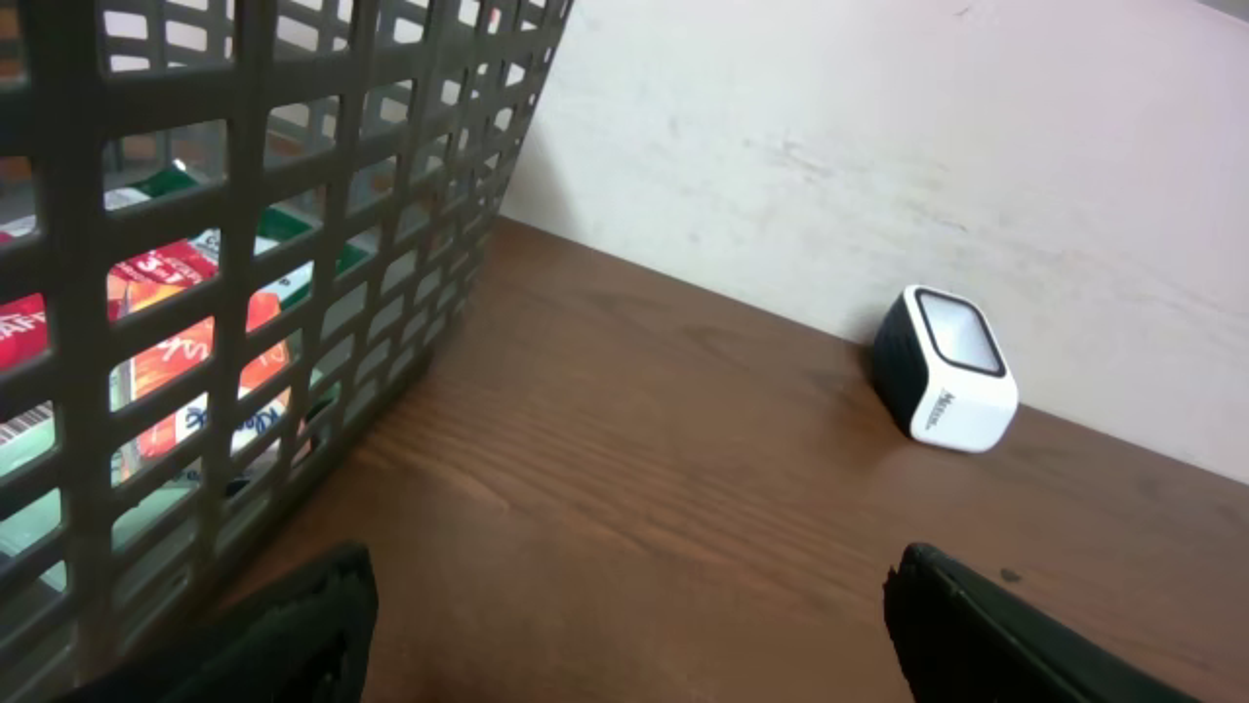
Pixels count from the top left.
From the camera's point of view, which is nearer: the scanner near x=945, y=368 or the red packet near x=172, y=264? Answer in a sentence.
Comparing the scanner near x=945, y=368 with the red packet near x=172, y=264, the nearer to the camera is the red packet.
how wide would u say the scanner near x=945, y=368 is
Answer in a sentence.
Width-wise, the scanner near x=945, y=368 comes in at 12.3 centimetres.
